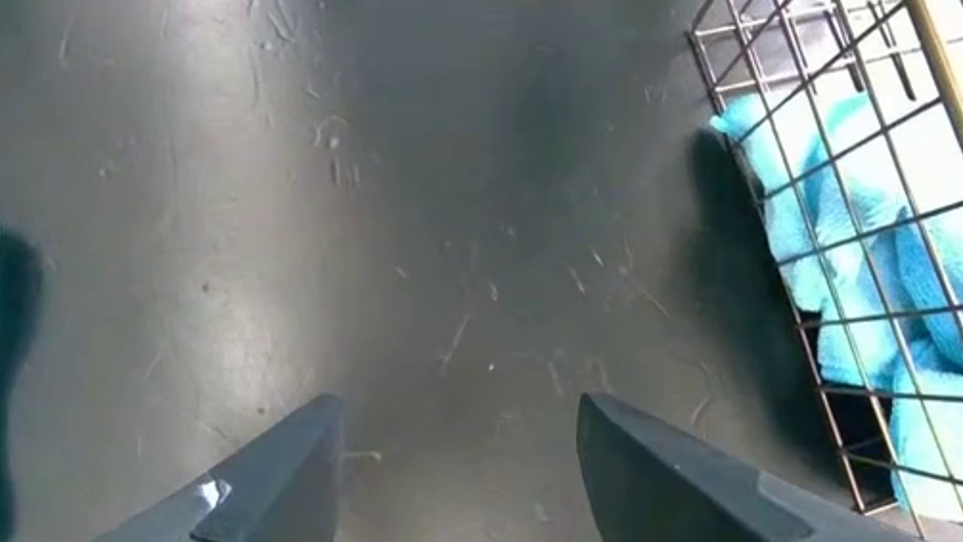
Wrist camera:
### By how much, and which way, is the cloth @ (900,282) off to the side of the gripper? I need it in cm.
17.2 cm to the right

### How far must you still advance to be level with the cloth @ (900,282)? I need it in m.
0.129 m

